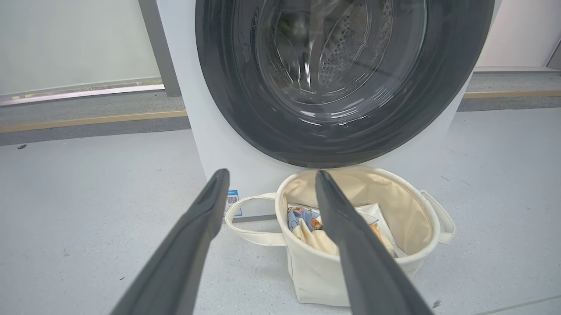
What's the camera's distance to the spot at pixel 288,190 (millimeters)?

518

If I'm looking through this camera, how far away is the spot at pixel 419,236 (millimeters)?

418

Depth to the spot at pixel 371,37, please. (in millimeters)

423

Give the depth of the spot at pixel 118,115 relative to the camera. (in millimeters)

1167

Does the camera see the spot at pixel 68,302 at a greater distance than the spot at pixel 509,110?

no

how far away is the spot at pixel 219,274 from the camera in this shot
(in millimeters)

544

